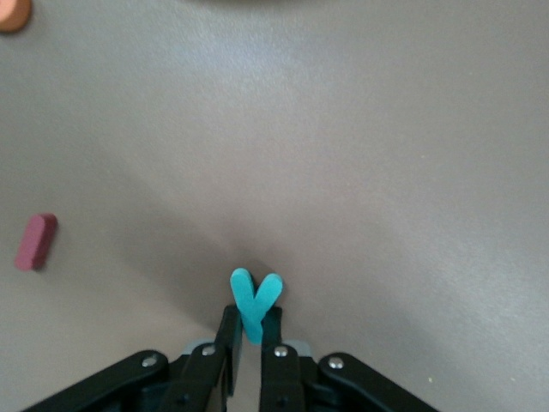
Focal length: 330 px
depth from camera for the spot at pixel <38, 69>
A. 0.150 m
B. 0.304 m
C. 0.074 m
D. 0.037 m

A

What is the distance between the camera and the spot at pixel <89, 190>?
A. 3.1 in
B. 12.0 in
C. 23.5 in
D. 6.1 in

D

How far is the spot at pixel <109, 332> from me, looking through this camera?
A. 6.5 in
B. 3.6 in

A

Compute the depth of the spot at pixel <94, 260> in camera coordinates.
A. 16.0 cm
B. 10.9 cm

A

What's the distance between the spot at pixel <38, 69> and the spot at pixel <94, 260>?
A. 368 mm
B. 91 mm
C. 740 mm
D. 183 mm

B

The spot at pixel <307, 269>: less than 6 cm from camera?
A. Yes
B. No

B

